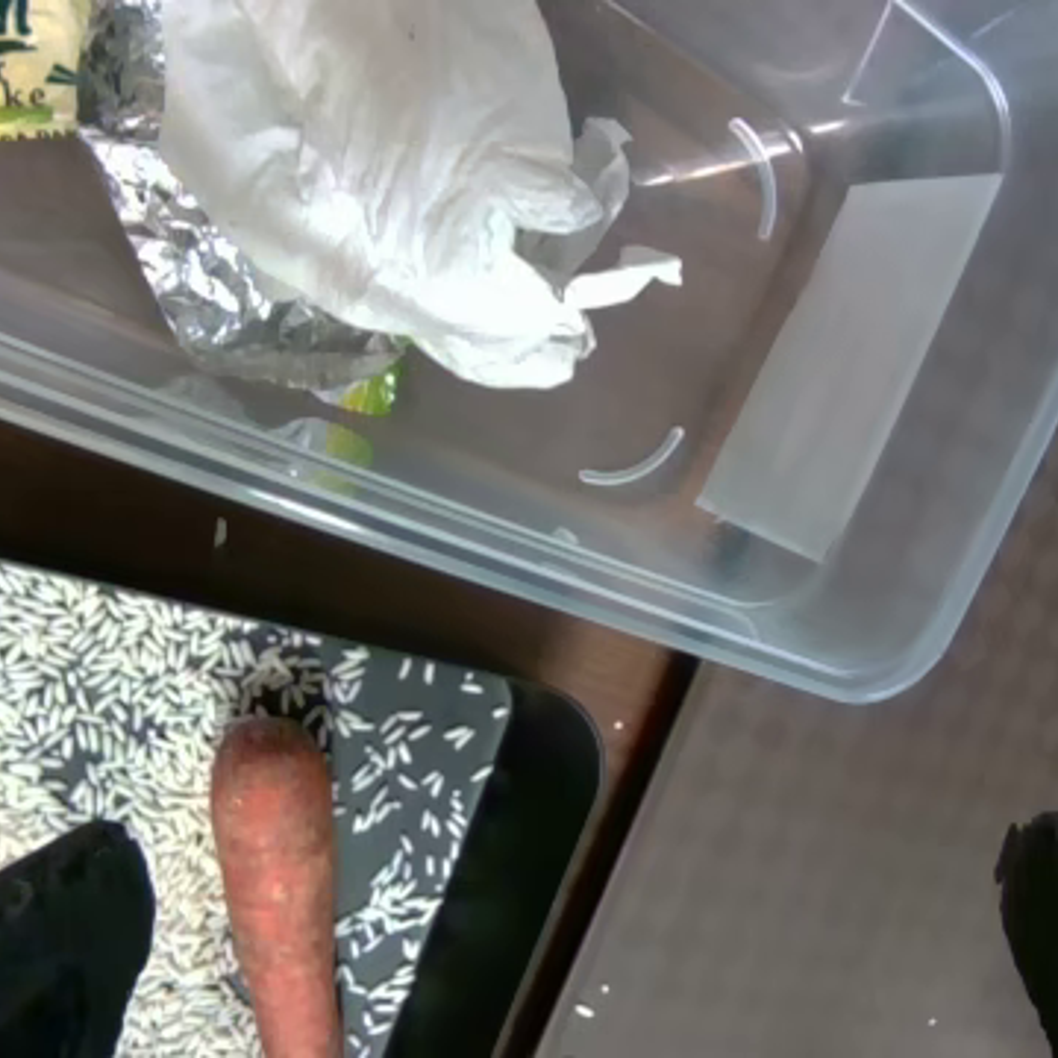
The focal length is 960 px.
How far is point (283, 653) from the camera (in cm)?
23.2
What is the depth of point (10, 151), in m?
0.18
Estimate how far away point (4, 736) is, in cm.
21.3
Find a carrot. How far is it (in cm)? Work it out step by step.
Location: (271, 783)
Edge pixels: (224, 890), (333, 885)
Size in pixels = √((333 − 224)² + (890 − 885)²) = 109 px
Physical size ≈ 2.4 cm
Depth = focal length × physical size / size in pixels = 960 × 2.4 / 109 = 21.1 cm
